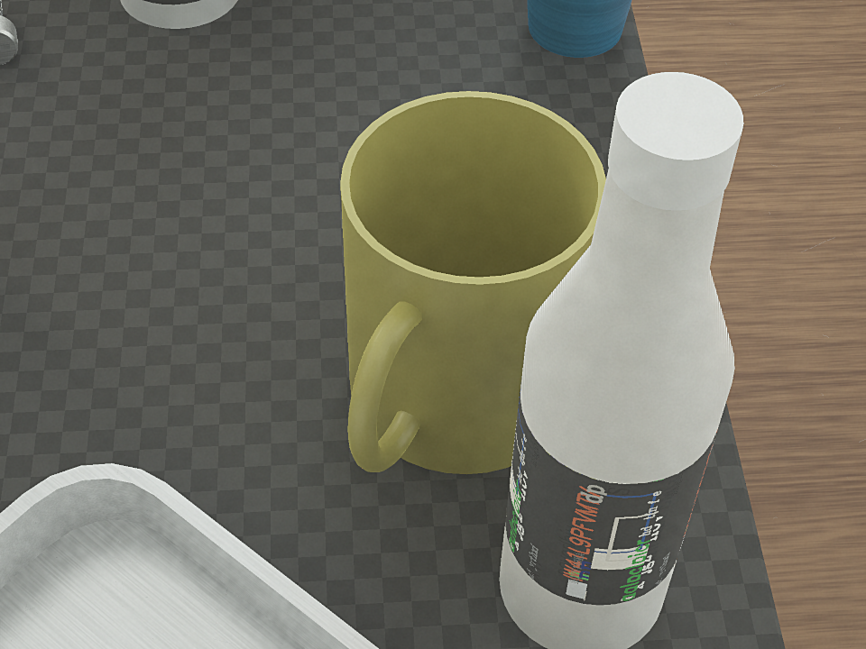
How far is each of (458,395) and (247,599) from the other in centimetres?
10.4

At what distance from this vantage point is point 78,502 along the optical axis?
511 millimetres

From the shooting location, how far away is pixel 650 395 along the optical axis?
382mm

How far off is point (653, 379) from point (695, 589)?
16.3 cm

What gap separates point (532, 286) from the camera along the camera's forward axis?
46.2 centimetres

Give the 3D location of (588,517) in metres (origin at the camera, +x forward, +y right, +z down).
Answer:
(0.426, 0.047, 0.058)

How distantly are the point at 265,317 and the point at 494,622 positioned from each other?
165mm

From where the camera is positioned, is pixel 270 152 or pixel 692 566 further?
pixel 270 152

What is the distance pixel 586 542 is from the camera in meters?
0.437

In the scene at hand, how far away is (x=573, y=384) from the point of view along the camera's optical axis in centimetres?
38.9

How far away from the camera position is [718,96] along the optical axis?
1.114ft

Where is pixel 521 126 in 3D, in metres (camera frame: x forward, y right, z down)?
(0.515, 0.032, -0.072)

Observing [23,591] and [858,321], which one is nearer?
[23,591]

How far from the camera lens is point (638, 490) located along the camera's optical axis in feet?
1.350

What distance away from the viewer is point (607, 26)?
2.232ft

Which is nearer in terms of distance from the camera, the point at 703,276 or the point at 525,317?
the point at 703,276

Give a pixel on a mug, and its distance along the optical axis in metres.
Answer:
(464, 220), 0.561 metres

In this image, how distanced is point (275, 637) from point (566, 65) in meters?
0.327
